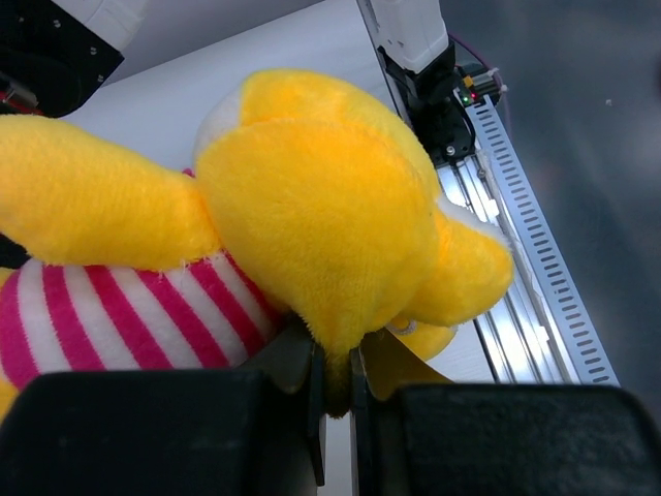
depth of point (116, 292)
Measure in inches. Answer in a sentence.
Measured from the camera, point (116, 292) is 3.9 in away.
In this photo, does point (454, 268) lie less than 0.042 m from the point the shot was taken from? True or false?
false
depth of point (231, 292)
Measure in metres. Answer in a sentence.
Point (231, 292) has a depth from the camera of 0.103 m.
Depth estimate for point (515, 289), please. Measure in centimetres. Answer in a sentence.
Point (515, 289) appears at a camera distance of 51.3 cm.
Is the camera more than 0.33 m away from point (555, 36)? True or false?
true
